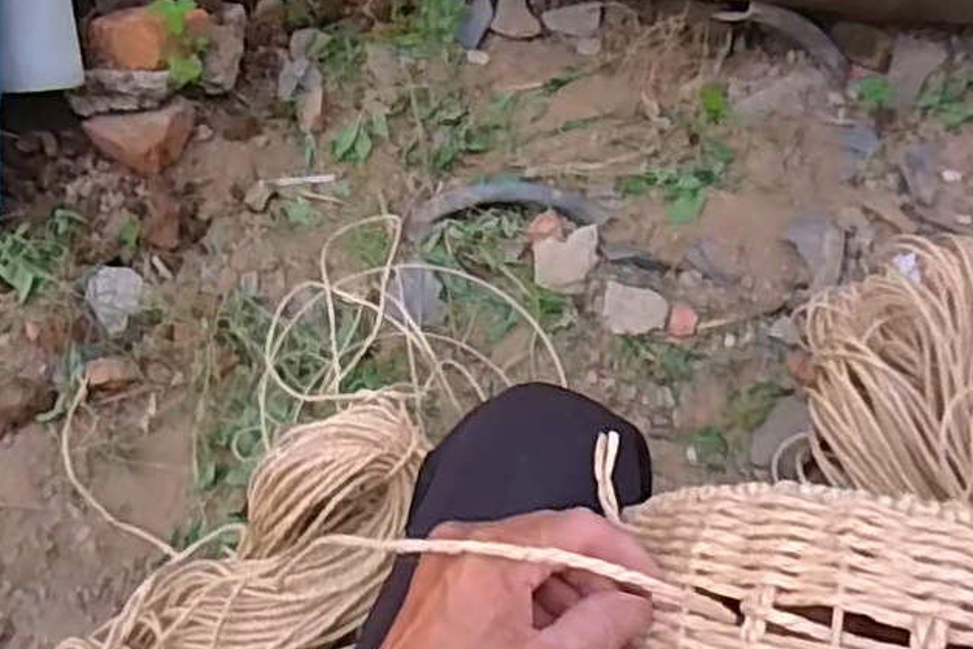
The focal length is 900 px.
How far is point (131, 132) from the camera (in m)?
1.18
